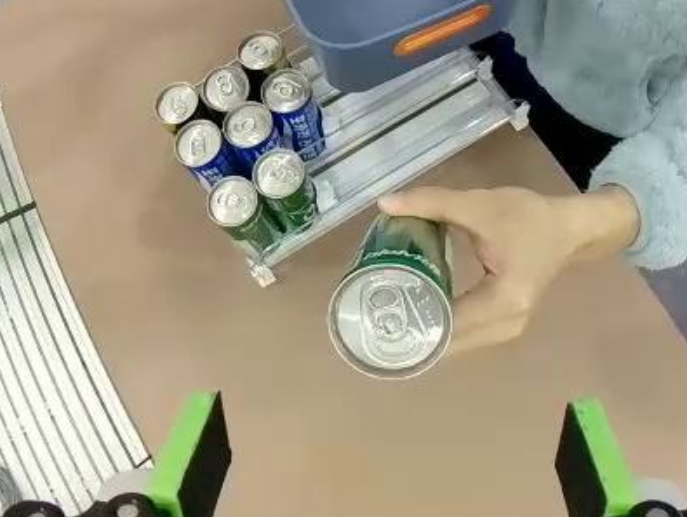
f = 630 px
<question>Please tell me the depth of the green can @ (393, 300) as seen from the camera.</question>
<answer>26.5 centimetres or so.</answer>
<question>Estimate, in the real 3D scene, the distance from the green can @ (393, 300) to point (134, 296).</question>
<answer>Best guess: 55.2 centimetres.</answer>
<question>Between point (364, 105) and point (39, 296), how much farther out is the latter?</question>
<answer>Around 13.2 centimetres deeper.</answer>
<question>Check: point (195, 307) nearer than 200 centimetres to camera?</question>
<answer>yep</answer>
